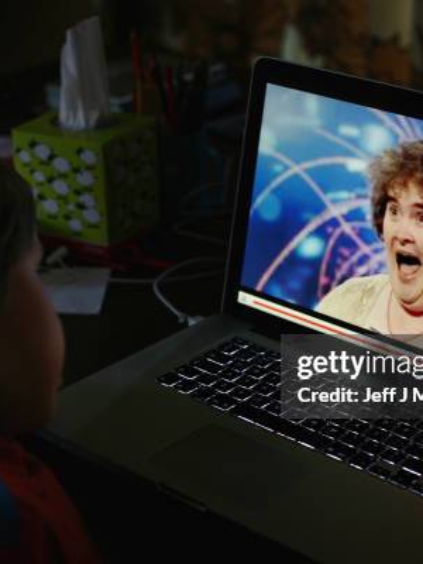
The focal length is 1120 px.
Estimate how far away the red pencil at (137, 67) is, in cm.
161.8
